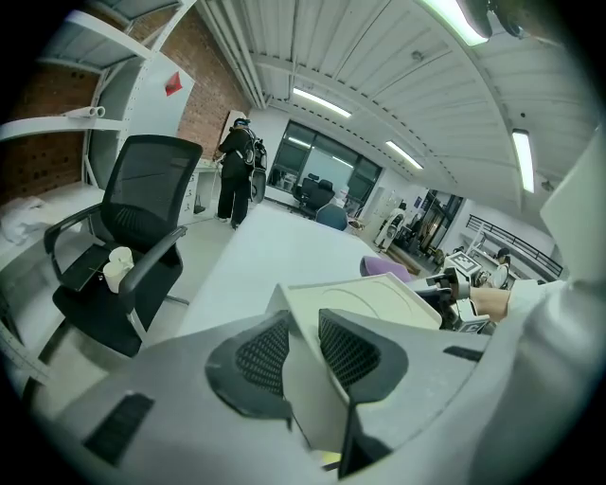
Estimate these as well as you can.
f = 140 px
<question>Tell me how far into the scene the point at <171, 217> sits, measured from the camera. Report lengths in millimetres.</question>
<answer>434 millimetres.</answer>
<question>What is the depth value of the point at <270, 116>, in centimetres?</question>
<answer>340.6 centimetres.</answer>
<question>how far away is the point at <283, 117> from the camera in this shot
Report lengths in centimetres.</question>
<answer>351.0 centimetres.</answer>
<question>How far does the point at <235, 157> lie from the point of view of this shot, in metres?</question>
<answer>1.521 metres.</answer>
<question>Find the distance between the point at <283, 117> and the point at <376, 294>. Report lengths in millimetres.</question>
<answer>5125 millimetres.</answer>
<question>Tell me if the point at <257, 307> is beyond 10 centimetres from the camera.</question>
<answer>Yes.</answer>
